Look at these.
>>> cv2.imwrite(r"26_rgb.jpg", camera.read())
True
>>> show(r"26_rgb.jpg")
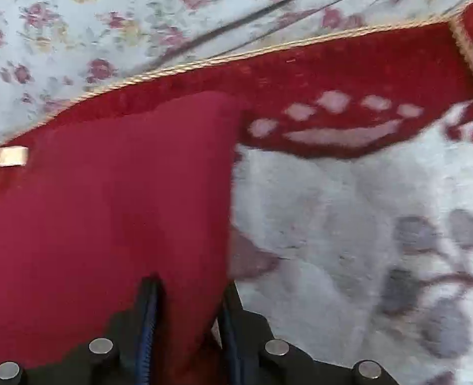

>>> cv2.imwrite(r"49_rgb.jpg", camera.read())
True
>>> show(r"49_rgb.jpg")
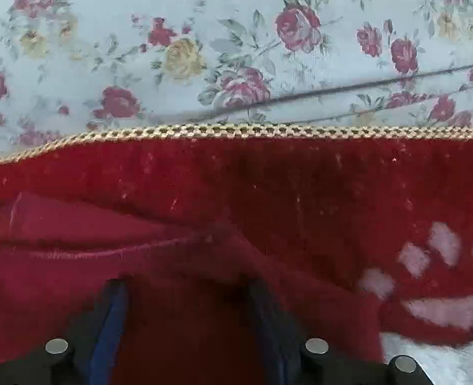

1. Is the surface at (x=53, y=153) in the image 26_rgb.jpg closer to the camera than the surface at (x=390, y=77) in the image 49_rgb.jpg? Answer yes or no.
no
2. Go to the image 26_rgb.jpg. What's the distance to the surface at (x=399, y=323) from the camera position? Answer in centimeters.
11.4
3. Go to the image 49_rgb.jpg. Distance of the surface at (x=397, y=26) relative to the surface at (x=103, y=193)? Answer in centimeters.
20.3
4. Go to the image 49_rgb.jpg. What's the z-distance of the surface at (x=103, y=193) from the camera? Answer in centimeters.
17.0
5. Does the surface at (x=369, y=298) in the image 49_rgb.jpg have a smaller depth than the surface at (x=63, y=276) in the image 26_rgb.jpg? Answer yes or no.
yes
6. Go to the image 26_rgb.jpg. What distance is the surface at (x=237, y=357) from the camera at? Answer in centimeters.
7.7
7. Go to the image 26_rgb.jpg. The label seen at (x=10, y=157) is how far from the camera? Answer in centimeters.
23.0
